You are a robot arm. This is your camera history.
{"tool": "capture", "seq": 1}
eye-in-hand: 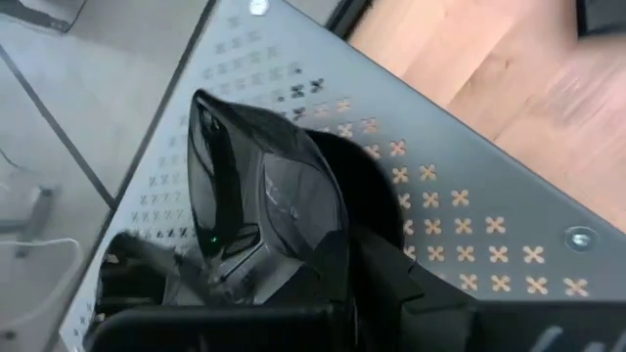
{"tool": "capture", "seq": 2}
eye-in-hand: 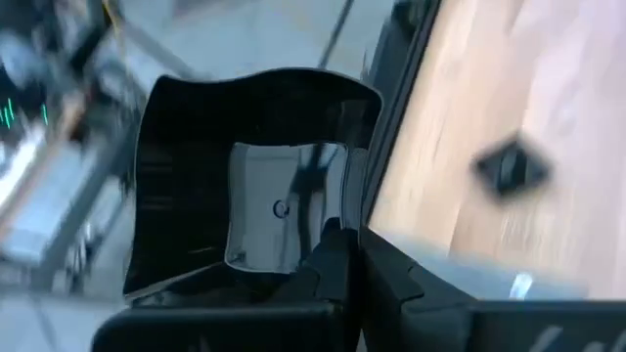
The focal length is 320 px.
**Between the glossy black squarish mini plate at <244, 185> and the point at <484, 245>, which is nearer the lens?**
glossy black squarish mini plate at <244, 185>

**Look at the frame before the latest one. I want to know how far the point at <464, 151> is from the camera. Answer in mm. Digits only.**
120

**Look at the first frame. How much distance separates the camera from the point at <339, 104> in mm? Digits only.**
141

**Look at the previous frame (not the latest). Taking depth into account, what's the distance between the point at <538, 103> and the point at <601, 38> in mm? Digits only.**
54

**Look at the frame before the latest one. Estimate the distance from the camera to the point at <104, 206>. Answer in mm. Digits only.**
1930

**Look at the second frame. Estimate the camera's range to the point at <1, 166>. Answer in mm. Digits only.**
1714

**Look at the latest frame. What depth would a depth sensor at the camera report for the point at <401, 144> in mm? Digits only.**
468

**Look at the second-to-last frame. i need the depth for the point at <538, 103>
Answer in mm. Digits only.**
236

